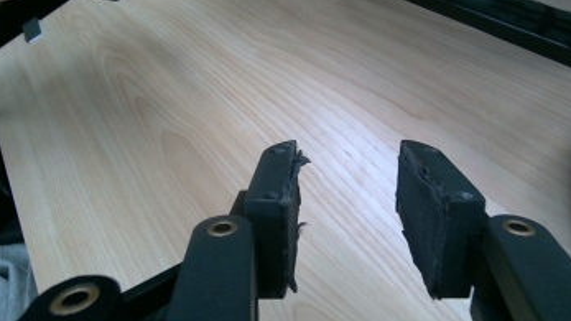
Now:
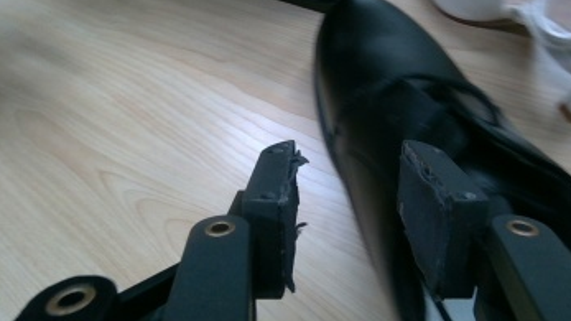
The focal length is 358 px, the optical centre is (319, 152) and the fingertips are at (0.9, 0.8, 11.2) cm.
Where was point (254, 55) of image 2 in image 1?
[467, 117]
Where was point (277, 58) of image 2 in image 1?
[503, 129]
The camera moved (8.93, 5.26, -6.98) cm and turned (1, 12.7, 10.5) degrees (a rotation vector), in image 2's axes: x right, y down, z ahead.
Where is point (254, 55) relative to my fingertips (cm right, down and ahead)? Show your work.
Match in image 1: (467, 117)
Lens distortion: small
With the camera's turn undone = (467, 117) rotated by (-1, -12.7, -10.5) degrees = (373, 107)
Parallax in x = 373 − 254 = 119 px
Pixels from centre = 373 − 319 = 54 px
Depth = (focal length × move right − pixels from centre × move ahead) / parallax = (358 × 8.93 − 54 × (-6.98)) / 119 = (3196.94 − (-376.92)) / 119 = 3573.86 / 119 = 30.0 cm
Right of the camera = (x − centre x) × depth / focal length = (254 − 319) × 30.0 / 358 = -5.4 cm
Down from the camera = (y − centre y) × depth / focal length = (55 − 152) × 30.0 / 358 = -8.1 cm
Offset = (right, down, depth) − fingertips = (-5.4, -8.1, 30.0) − (0.9, 0.8, 11.2) = (-6.3, -8.9, 18.8) cm
Would the fingertips close on that exact spot? no
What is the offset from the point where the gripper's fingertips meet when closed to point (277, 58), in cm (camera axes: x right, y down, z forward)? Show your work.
Match in image 1: (503, 129)
Lens distortion: small
With the camera's turn undone = (503, 129) rotated by (-1, -12.7, -10.5) degrees = (406, 113)
Parallax in x = 406 − 277 = 129 px
Pixels from centre = 406 − 319 = 87 px
Depth = (focal length × move right − pixels from centre × move ahead) / parallax = (358 × 8.93 − 87 × (-6.98)) / 129 = (3196.94 − (-607.26)) / 129 = 3804.2 / 129 = 29.5 cm
Right of the camera = (x − centre x) × depth / focal length = (277 − 319) × 29.5 / 358 = -3.5 cm
Down from the camera = (y − centre y) × depth / focal length = (58 − 152) × 29.5 / 358 = -7.7 cm
Offset = (right, down, depth) − fingertips = (-3.5, -7.7, 29.5) − (0.9, 0.8, 11.2) = (-4.4, -8.5, 18.3) cm
Would the fingertips close on that exact spot? no
